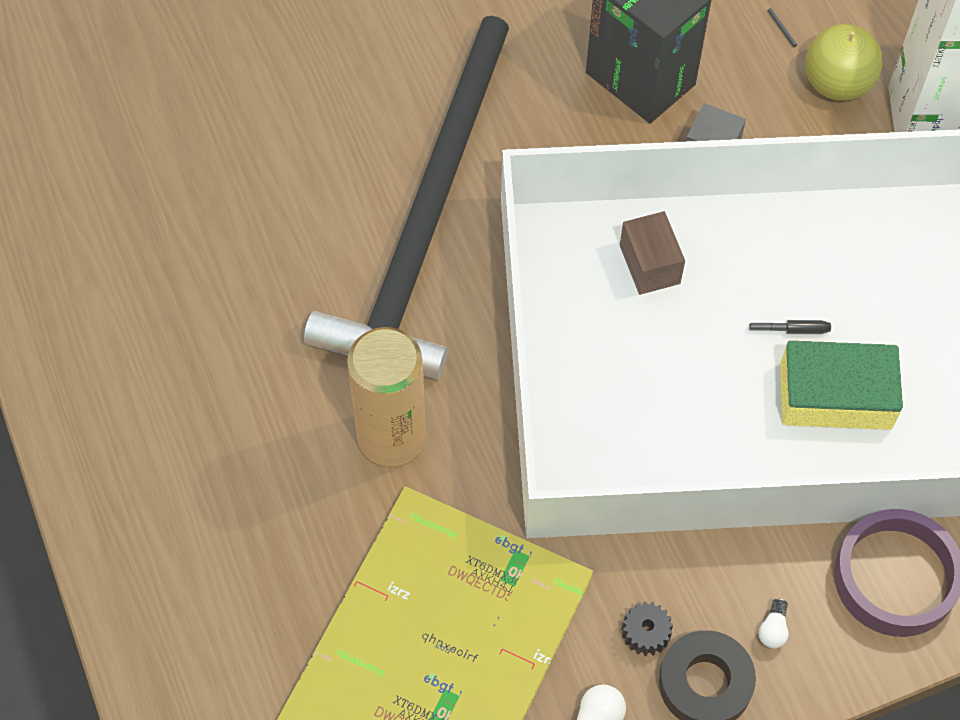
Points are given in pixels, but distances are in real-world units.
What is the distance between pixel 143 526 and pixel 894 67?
74.7 cm

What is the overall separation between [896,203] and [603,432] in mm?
326

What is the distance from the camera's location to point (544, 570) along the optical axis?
132.6 cm

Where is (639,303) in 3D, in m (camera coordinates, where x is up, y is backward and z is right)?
(0.045, -1.440, 0.128)

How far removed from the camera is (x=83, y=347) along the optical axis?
1422 mm

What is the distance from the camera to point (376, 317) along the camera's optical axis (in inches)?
55.45

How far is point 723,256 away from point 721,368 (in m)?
0.103

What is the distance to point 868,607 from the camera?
4.267 ft

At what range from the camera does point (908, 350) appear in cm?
142.2

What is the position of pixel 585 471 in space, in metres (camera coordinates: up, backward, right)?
(-0.085, -1.372, 0.081)

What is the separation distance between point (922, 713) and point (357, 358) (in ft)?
3.065

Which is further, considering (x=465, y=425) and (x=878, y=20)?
(x=878, y=20)

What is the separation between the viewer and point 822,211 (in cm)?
148.2

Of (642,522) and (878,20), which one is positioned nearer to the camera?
(642,522)

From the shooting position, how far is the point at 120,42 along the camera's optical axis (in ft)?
5.121

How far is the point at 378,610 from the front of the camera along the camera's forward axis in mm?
1311

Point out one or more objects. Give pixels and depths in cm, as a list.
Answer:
- gear (649,620): 130.5 cm

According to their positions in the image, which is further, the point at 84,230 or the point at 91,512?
the point at 84,230
